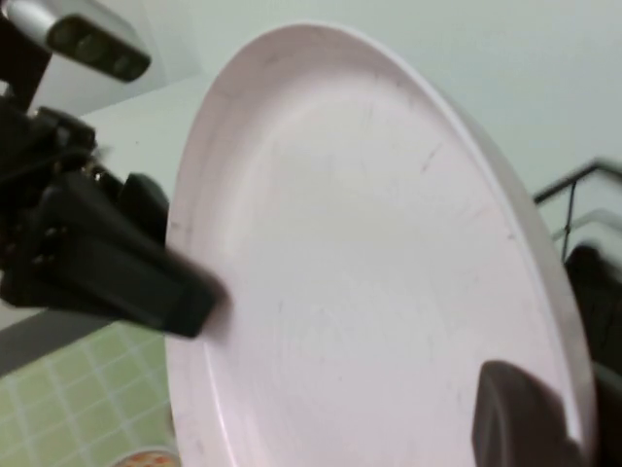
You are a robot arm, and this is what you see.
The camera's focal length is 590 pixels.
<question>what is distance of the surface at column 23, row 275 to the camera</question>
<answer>225mm</answer>
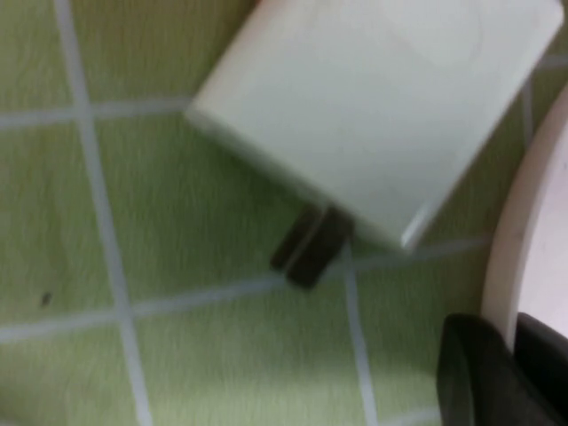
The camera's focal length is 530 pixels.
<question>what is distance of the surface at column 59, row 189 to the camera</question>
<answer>102mm</answer>
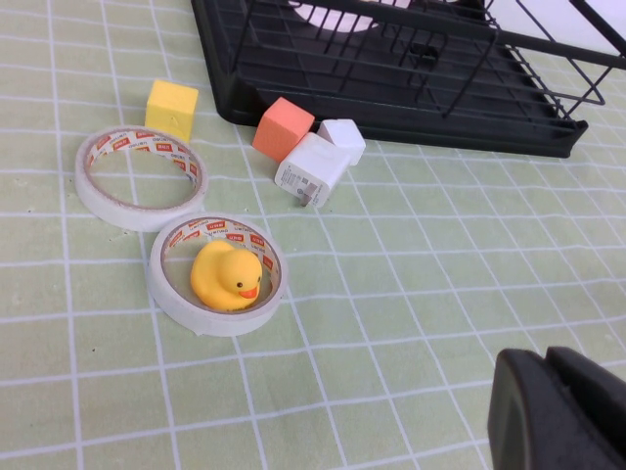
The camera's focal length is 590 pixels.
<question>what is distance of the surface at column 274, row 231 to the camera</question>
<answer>451mm</answer>
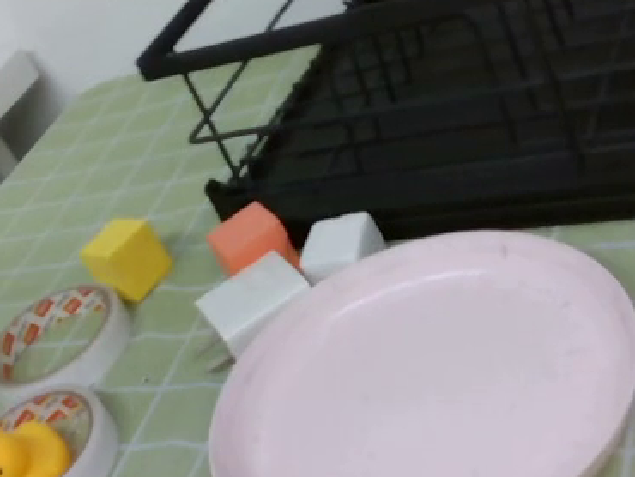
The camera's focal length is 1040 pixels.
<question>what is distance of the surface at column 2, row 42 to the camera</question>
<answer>990mm</answer>
